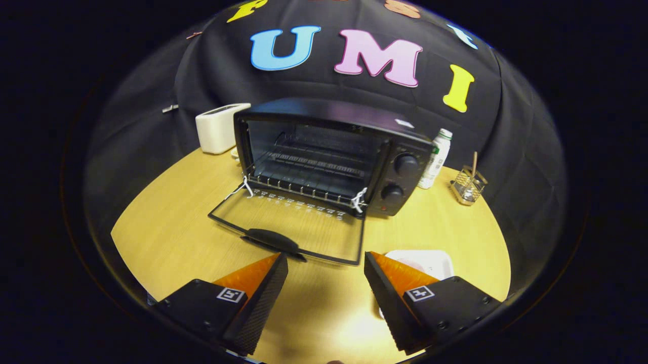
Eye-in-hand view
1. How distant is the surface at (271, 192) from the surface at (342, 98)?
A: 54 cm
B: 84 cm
A
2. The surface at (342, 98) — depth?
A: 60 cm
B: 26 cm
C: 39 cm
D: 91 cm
A
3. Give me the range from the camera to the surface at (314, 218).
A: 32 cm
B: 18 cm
A
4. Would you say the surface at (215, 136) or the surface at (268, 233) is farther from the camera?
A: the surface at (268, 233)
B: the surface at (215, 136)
B
